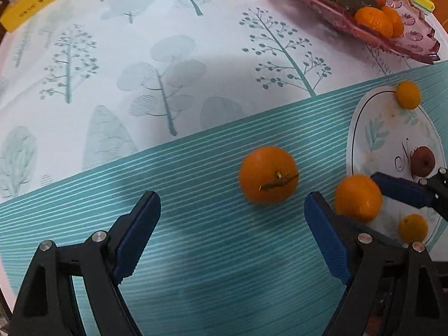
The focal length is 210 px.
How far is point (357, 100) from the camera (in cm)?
18.6
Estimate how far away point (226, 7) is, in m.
0.211
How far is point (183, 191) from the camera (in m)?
0.149
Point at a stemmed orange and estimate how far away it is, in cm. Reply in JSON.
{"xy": [268, 174], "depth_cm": 12.4}
